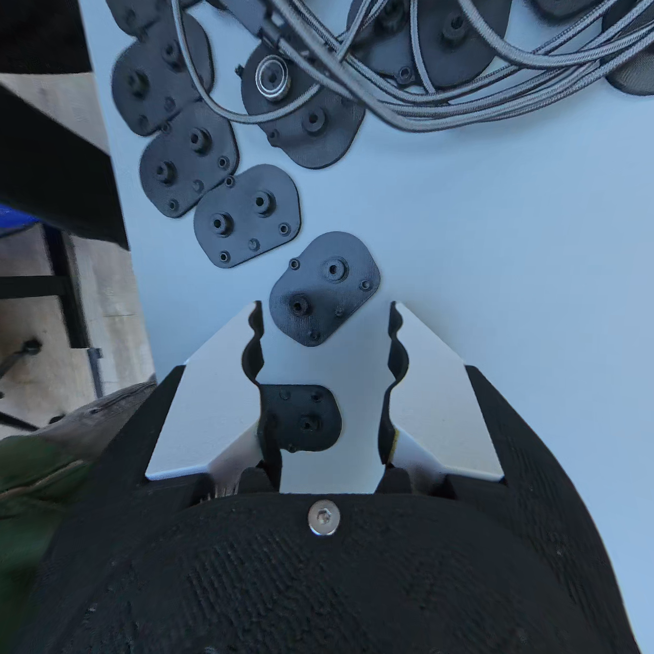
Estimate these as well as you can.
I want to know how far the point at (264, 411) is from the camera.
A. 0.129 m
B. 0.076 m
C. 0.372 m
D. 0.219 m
B
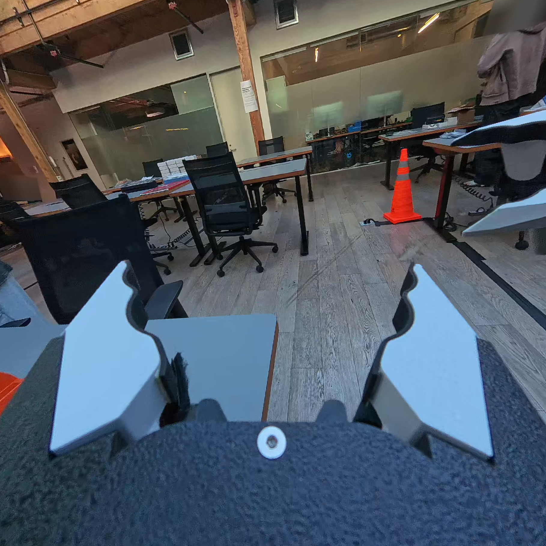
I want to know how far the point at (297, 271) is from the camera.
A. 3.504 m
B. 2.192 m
B
